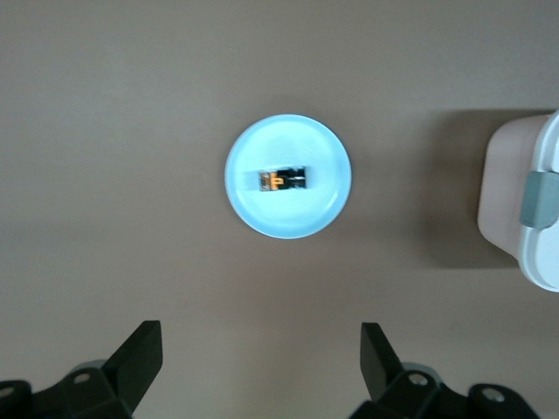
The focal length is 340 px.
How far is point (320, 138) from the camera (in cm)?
50.6
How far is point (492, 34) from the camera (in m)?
0.49
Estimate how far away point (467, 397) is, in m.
0.10
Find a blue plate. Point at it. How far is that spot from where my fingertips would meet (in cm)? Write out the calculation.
Where the fingertips would meet: at (261, 341), depth ≈ 16.4 cm
Blue plate: at (282, 141), depth ≈ 50.9 cm
Ahead = object depth - fingertip depth = 50.9 - 16.4 = 34.5 cm
Right of the fingertips ≈ 1.1 cm
Down from the fingertips ≈ -16.9 cm
Straight-line distance = sqrt(ahead^2 + right^2 + down^2) = sqrt(34.5^2 + 1.1^2 + (-16.9)^2) = 38.4 cm
